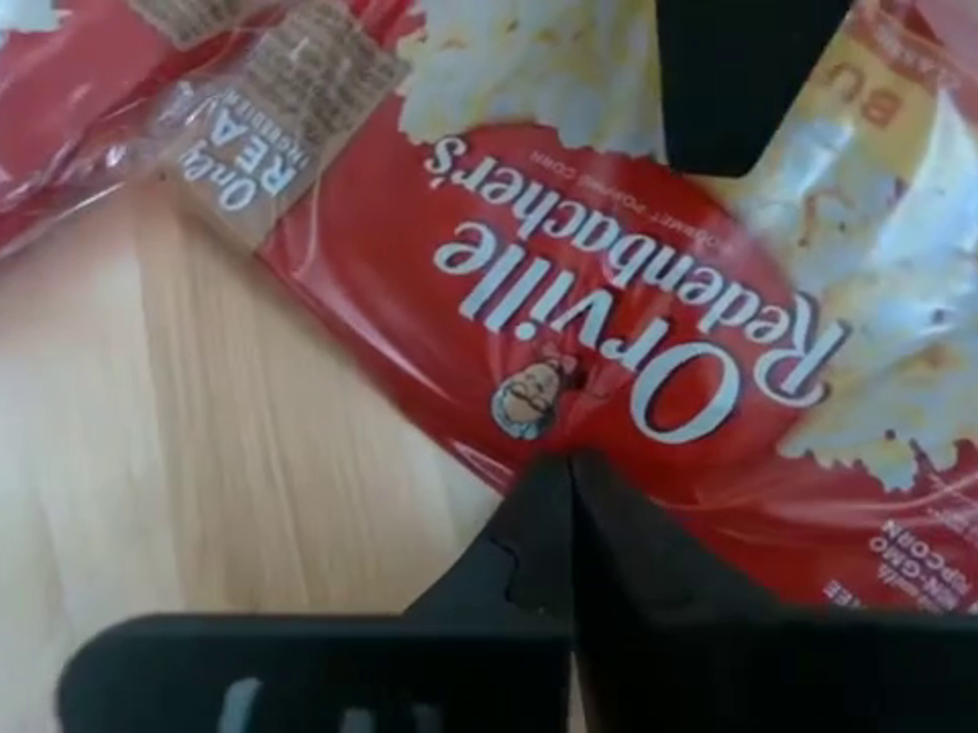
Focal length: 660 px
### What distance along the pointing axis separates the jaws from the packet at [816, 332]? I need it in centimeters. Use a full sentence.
Measured along the approach axis, the fingertips are short of the packet at [816, 332] by 1.6 centimeters.

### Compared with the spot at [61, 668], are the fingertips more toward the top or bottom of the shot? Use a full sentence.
The fingertips are closer to the top edge than the spot at [61, 668].

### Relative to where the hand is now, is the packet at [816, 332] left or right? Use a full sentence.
With the gripper as reference, the packet at [816, 332] sits to the right.

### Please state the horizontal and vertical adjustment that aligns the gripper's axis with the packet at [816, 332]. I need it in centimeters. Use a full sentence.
Aligning the claw with the packet at [816, 332] in the gripper frame takes 4.7 centimeters to the right and 2.1 centimeters up.

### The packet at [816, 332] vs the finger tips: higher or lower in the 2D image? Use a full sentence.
The packet at [816, 332] is higher in the 2D image.

